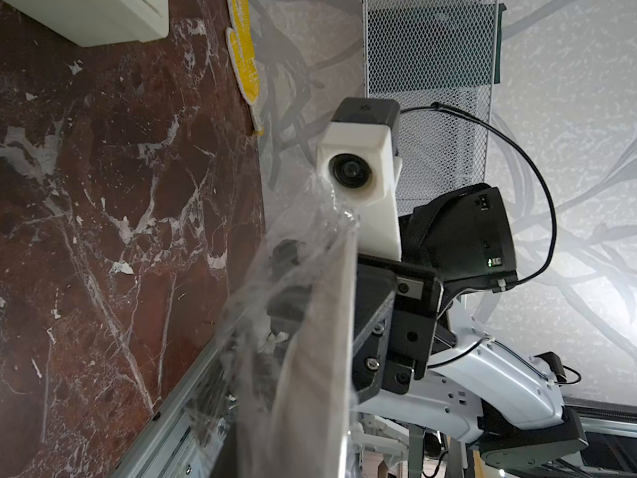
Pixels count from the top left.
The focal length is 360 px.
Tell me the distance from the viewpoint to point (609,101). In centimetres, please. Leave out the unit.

62.8

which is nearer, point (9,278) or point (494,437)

point (9,278)

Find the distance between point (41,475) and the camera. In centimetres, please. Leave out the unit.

23.0

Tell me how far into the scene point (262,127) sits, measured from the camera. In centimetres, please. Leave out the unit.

65.6

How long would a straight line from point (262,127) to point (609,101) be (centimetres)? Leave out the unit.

57.0

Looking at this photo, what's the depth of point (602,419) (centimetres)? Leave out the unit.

76.0

